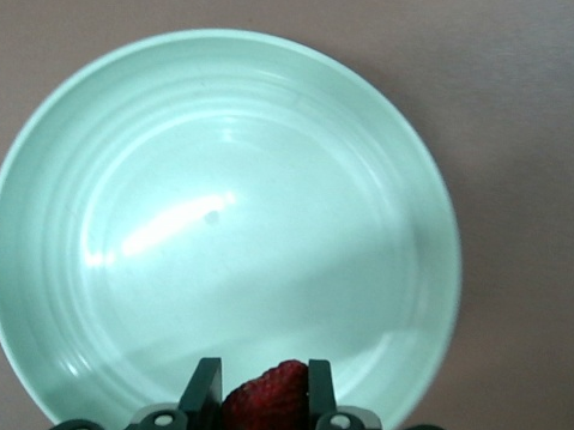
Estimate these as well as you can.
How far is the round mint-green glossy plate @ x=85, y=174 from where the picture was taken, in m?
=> 0.208 m.
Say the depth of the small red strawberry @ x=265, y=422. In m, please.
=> 0.131 m.
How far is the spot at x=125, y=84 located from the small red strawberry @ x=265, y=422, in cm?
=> 14.4 cm.
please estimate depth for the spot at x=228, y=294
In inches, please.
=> 8.5 in.
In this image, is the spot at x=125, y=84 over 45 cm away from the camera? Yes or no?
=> No.
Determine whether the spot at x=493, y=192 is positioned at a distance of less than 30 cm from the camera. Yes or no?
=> Yes.
